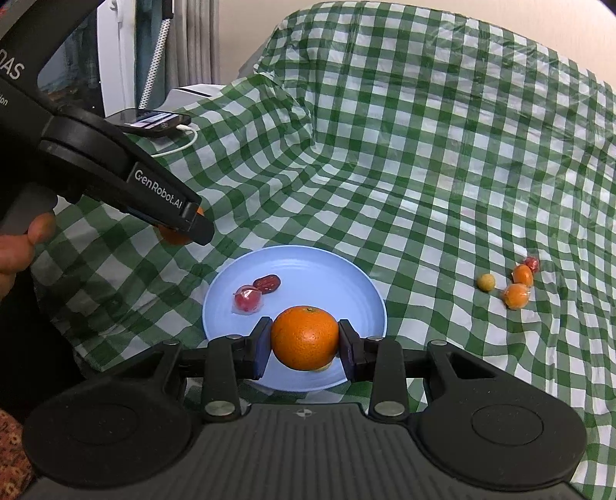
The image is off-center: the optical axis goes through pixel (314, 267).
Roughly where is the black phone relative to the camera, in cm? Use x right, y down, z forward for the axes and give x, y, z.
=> (-24.5, -20.0, 34.2)
